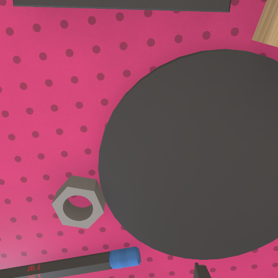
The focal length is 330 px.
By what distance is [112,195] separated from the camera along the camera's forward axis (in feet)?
0.462

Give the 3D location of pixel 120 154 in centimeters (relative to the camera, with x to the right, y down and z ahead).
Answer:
(-0.8, 0.6, 13.4)

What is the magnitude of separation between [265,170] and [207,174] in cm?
2.4

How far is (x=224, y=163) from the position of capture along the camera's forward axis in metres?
0.136

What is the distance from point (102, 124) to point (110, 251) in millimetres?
65

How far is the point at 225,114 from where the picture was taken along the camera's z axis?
0.421 feet

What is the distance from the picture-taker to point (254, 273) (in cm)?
16.4

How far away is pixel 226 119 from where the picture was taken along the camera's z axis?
0.129 meters

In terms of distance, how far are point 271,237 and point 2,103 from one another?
0.132 meters

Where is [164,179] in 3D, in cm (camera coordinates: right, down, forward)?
(1.1, 1.7, 13.8)

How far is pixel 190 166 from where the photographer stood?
13.6 cm

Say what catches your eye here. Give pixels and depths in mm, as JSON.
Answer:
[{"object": "coaster", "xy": [215, 154], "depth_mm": 134}, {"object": "pencil", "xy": [34, 272], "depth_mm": 152}, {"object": "nut", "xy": [76, 213], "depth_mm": 143}]

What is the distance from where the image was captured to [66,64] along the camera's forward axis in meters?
0.123

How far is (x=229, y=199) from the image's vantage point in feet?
0.468
